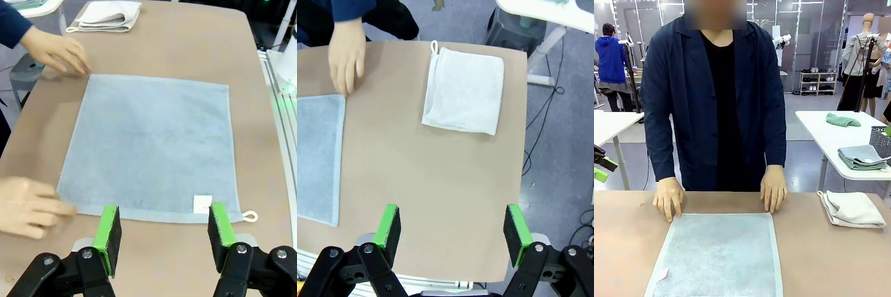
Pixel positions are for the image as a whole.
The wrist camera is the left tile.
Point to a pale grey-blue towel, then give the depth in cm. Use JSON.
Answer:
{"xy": [152, 144], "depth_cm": 50.9}

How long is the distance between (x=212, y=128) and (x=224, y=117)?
0.04 meters

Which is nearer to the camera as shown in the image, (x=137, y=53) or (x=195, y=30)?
(x=137, y=53)

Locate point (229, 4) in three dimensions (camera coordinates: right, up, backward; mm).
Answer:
(592, 1090, -1653)

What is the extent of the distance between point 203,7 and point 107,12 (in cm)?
33.9

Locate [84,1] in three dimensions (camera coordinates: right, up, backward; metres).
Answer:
(-0.772, 1.715, -2.623)

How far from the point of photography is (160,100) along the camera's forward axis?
1.872 feet

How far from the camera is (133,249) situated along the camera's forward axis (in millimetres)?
403

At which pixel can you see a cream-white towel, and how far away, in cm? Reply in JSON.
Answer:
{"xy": [105, 16], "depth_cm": 74.4}

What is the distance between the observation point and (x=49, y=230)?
41.8 centimetres

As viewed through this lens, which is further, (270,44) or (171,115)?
(270,44)

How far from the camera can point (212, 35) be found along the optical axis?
0.72 m

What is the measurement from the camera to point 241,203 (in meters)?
0.44

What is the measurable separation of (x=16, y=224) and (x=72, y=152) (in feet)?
0.64

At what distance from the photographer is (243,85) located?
603 millimetres

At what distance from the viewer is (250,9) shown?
1.66 metres

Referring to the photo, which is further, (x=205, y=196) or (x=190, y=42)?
(x=190, y=42)

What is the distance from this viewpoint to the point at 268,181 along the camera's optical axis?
46.3cm

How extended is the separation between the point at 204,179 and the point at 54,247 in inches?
11.70
